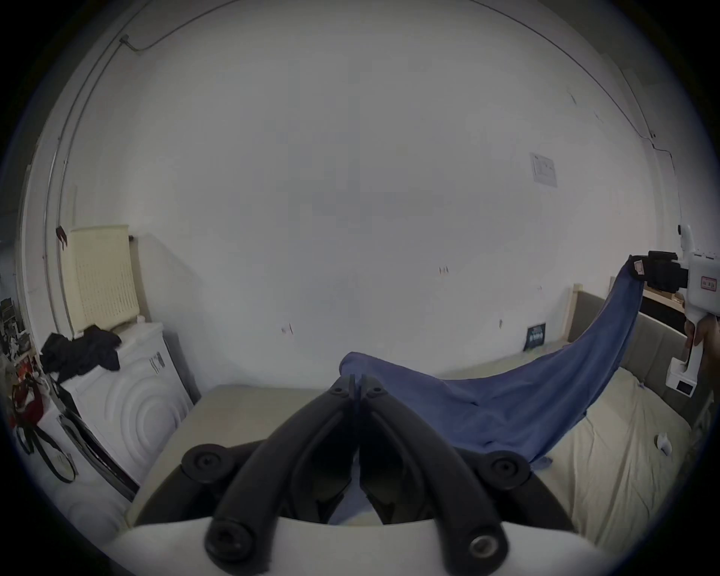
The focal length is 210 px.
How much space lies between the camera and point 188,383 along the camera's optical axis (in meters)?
0.811

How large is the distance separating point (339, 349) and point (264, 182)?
2.350 feet

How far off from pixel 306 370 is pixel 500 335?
939 millimetres

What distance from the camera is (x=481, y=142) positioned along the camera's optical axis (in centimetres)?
68.5

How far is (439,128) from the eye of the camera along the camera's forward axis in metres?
0.666

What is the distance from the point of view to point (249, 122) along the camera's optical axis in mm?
608

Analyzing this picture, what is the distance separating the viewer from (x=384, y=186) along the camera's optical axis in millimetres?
715

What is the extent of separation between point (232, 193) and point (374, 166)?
55.0cm

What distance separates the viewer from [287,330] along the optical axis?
813 mm

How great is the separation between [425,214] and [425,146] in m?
0.283

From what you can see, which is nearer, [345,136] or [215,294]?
[345,136]

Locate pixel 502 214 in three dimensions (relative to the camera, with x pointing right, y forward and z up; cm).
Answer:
(62.5, 76.5, 32.6)

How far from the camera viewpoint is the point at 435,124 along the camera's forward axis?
66.2 cm

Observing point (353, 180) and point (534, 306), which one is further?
point (534, 306)

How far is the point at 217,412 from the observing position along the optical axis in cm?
61.6

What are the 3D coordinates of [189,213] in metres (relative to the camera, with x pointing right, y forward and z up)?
(-0.724, 0.672, 0.320)

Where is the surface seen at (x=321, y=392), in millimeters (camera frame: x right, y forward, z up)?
(-169, 842, -447)

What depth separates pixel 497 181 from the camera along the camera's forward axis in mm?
729

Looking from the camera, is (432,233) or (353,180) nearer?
(353,180)

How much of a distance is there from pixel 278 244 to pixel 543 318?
1.405 meters

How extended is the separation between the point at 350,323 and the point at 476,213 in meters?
0.687
